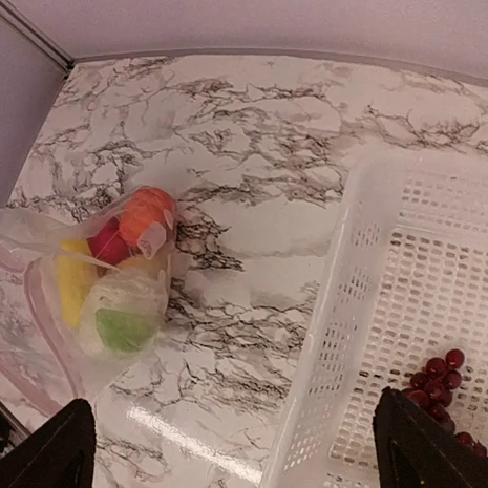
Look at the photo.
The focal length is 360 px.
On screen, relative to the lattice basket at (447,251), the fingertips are lower.
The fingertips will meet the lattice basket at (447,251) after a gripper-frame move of 23.7 cm right, 7.6 cm down and 23.9 cm forward.
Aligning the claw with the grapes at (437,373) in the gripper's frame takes 20.3 cm right and 16.1 cm down.
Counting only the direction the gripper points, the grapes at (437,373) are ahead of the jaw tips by 14.7 cm.
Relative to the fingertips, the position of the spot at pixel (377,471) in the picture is lower.
